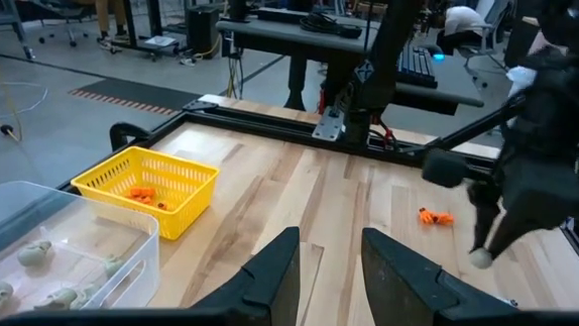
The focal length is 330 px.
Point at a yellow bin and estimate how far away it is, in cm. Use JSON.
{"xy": [182, 180], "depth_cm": 48.2}
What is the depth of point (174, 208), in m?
0.470
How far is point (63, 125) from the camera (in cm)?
245.7
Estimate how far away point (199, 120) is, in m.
0.707
